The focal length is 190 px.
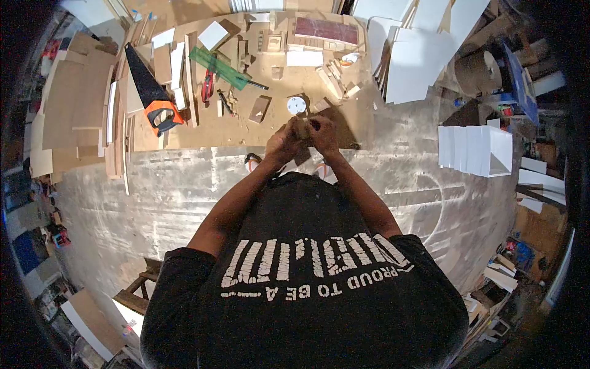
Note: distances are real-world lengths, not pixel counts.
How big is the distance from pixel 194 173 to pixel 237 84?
1.139 m

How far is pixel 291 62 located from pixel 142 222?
7.159 feet

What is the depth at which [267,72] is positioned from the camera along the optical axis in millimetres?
542

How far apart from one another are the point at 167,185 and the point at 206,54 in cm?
132.4

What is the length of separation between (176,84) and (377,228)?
2.302 feet

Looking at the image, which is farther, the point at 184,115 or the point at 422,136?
the point at 422,136

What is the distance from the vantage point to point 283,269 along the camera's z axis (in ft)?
0.655

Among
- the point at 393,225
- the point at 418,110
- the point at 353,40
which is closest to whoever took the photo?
the point at 393,225

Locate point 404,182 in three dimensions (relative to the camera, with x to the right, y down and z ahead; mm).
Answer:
(1001, 23, 1487)

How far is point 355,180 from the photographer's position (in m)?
0.440

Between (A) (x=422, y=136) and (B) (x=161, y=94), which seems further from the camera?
(A) (x=422, y=136)

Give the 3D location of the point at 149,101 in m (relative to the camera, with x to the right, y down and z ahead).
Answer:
(-0.510, -0.278, 0.486)

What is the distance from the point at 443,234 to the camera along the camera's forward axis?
1704 millimetres

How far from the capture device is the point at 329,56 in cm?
53.7

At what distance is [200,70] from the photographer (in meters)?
0.521

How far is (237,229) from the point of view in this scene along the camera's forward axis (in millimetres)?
302

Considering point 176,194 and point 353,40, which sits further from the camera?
point 176,194

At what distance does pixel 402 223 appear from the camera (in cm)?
156.9

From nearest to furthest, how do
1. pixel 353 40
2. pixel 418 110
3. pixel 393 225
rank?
pixel 393 225
pixel 353 40
pixel 418 110

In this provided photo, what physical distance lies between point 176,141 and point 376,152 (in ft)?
4.536

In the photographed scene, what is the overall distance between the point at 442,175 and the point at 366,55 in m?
1.616

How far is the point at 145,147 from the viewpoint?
58.6 cm

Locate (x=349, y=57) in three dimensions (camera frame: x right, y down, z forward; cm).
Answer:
(18.3, -38.8, 49.3)
